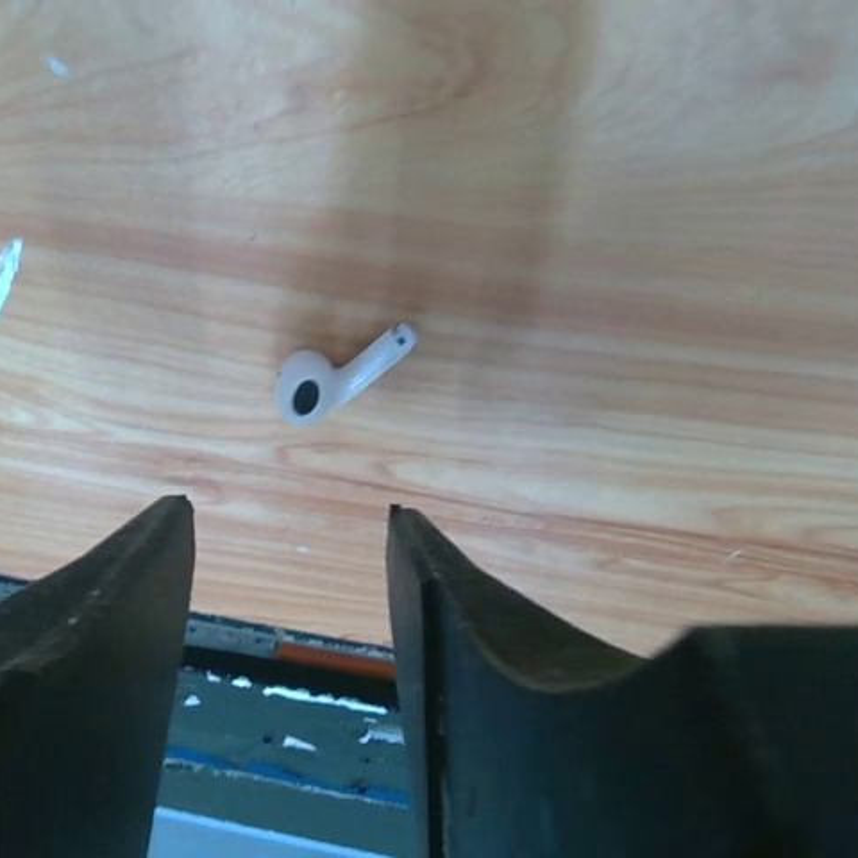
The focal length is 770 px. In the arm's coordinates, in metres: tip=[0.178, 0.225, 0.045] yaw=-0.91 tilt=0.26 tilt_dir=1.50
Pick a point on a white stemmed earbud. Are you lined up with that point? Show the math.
White stemmed earbud: at (317, 388)
Where the gripper would land: (321, 407)
Gap right in the picture ≈ 0.001 m
Gap up in the picture ≈ 0.014 m
Picture right, in the arm's axes = (cos(yaw), sin(yaw)) = (cos(-0.91), sin(-0.91)) = (0.614, -0.790)
Picture up, in the arm's axes = (-sin(yaw), cos(yaw)) = (0.790, 0.614)
Move = gap right × picture right + gap up × picture up = 0.001 × (0.614, -0.790) + 0.014 × (0.790, 0.614) = (0.012, 0.008) m
New position = tip + move = (0.178, 0.225) + (0.012, 0.008) = (0.190, 0.233) m
Distance to move = √(0.012² + 0.008²) = 0.014 m
Lined up (within 0.02 m)? 0.014 < 0.02, so yes
